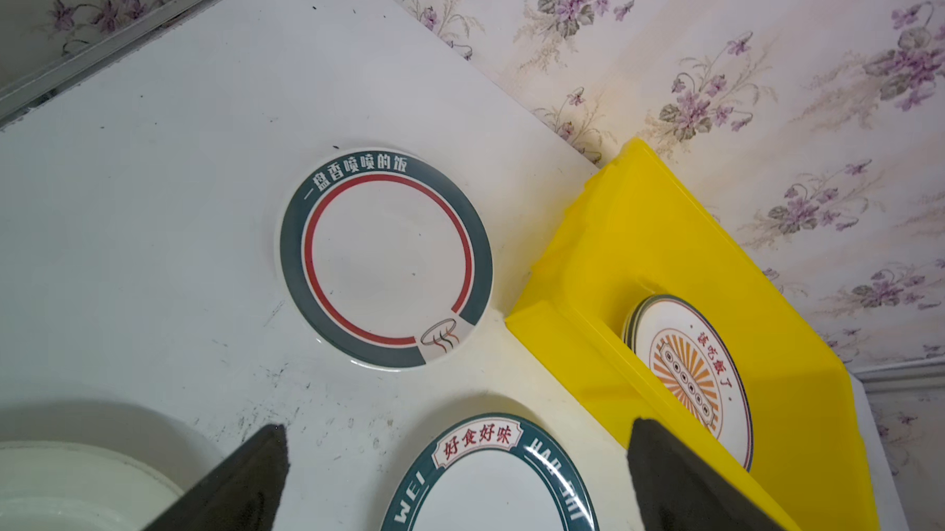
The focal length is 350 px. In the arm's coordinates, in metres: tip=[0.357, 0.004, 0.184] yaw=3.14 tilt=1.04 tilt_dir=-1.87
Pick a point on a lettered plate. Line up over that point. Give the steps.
Lettered plate: at (488, 502)
Spot straight below the gripper: (338, 450)
Error right in the picture ≈ 0.110 m
Error up in the picture ≈ -0.033 m
Picture right, in the arm's axes = (cos(yaw), sin(yaw)) = (cos(3.14), sin(3.14)) = (-1.000, 0.002)
Picture up, in the arm's axes = (-sin(yaw), cos(yaw)) = (-0.002, -1.000)
Move = error right × picture right + error up × picture up = 0.110 × (-1.000, 0.002) + (-0.033) × (-0.002, -1.000) = (-0.110, 0.033) m
New position = tip + move = (0.357, 0.004) + (-0.110, 0.033) = (0.247, 0.037) m
Distance to move = √((-0.110)² + 0.033²) = 0.115 m
Already lined up (within 0.02 m)? 0.115 ≥ 0.02, so no
